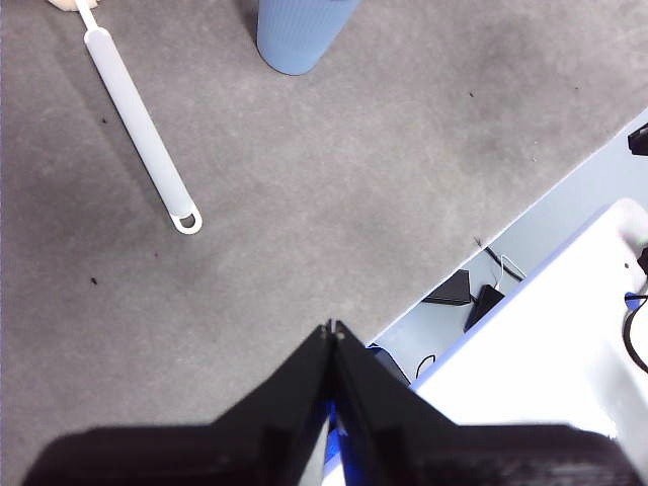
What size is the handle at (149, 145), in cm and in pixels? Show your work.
Actual size: about 16.8 cm
Edges: (91, 28), (193, 232)
Size in pixels = sqrt((193 - 91)^2 + (232 - 28)^2) = 228 px
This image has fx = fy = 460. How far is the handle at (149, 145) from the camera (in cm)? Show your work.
Distance from the camera = focal length * actual size / size in pixels = 460 * 16.8 / 228 = 33.9 cm
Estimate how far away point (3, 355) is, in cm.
28.2
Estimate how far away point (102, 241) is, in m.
0.32
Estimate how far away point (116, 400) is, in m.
0.29
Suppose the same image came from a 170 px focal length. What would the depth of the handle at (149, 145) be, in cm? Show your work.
Distance from the camera = focal length * actual size / size in pixels = 170 * 16.8 / 228 = 12.5 cm
